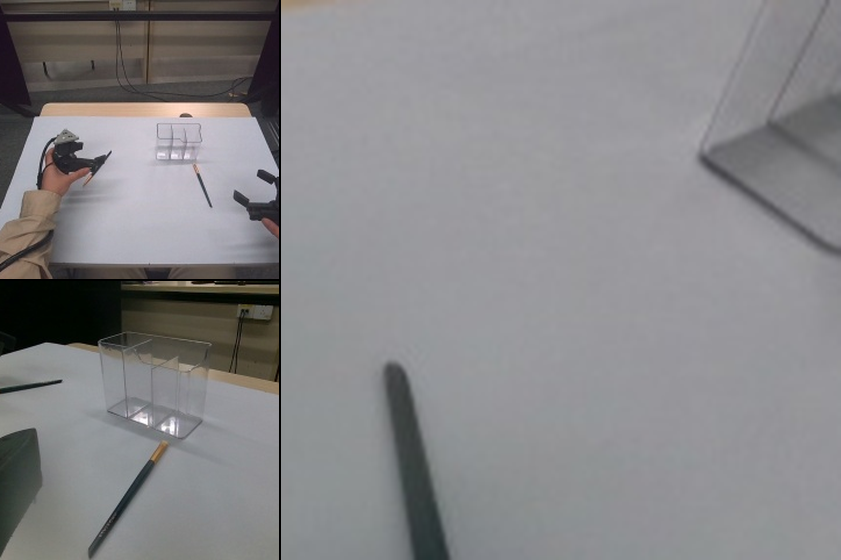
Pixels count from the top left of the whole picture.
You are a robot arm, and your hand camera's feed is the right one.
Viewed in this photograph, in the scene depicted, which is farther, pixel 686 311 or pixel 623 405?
pixel 686 311

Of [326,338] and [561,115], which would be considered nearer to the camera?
[326,338]

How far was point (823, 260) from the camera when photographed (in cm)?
26.8

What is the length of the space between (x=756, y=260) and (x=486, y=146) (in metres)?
0.087

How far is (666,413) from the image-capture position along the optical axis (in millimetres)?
206

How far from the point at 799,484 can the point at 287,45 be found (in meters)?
0.211

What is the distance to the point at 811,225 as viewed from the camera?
27.5cm

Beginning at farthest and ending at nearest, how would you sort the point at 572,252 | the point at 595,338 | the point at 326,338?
the point at 572,252
the point at 595,338
the point at 326,338

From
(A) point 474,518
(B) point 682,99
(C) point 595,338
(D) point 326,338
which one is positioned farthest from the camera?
(B) point 682,99

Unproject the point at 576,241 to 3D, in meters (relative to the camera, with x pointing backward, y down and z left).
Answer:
(-0.246, -0.011, -0.003)

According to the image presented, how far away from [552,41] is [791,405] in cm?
17.4

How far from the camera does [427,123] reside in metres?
0.270

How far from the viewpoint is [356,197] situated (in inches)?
9.22

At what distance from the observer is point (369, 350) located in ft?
0.638

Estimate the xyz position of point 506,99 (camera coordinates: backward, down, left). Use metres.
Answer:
(-0.291, -0.060, 0.020)

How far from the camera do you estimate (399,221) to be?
9.11 inches

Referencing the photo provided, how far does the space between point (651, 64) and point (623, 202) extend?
0.295 feet

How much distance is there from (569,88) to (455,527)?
18.3cm

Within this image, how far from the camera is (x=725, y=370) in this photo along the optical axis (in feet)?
0.728

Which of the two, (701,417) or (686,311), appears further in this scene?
(686,311)

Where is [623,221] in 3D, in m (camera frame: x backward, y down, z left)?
(-0.257, -0.017, -0.017)

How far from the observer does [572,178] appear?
0.878 ft

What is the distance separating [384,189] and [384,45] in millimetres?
83
